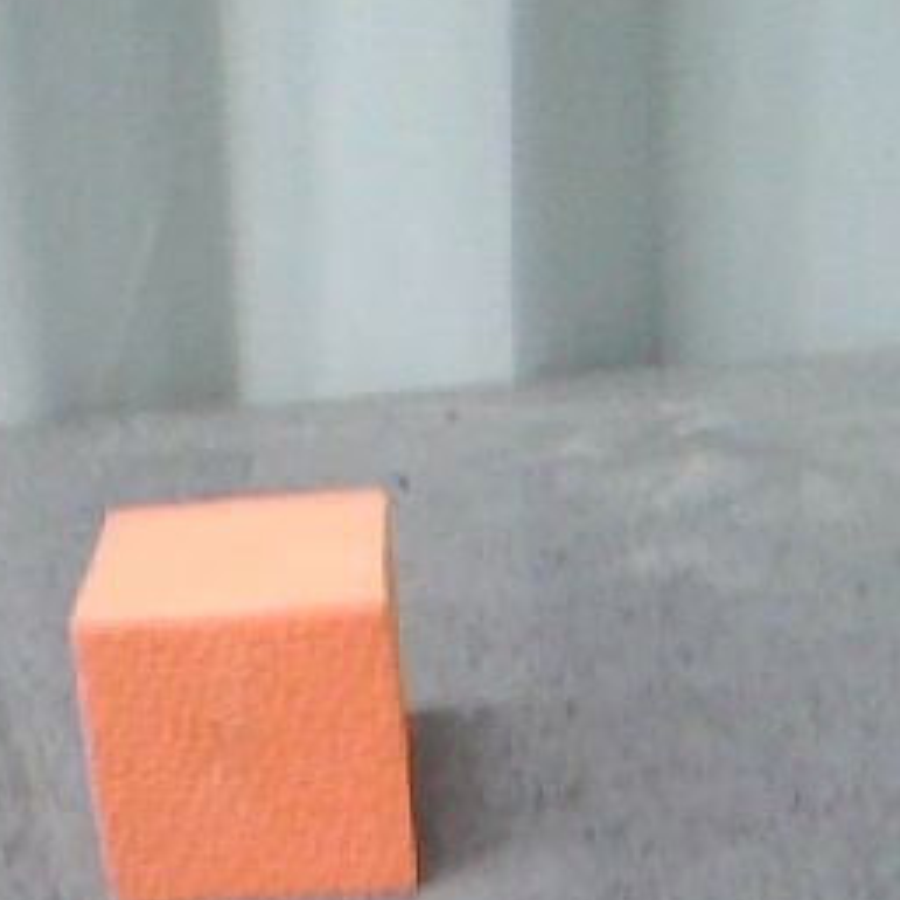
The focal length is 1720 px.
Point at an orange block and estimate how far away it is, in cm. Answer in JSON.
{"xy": [239, 618], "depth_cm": 31.0}
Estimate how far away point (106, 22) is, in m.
0.62
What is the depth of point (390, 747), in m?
0.32
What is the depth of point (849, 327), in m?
0.67
